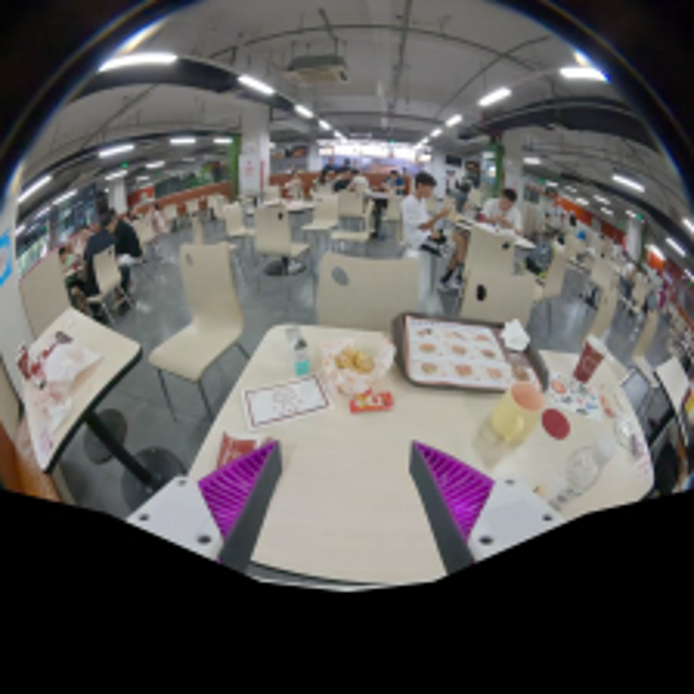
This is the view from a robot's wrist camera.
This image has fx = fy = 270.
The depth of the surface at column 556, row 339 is 2.18 meters.
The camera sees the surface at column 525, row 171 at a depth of 4.62 meters.
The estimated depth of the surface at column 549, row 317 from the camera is 2.11 meters.
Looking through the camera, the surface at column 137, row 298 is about 2.66 meters away.
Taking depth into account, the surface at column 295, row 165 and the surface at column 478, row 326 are 7.95 meters apart.
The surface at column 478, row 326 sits 0.76 meters from the camera.
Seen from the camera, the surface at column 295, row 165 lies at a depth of 6.49 meters.
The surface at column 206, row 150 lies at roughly 5.47 meters from the camera.
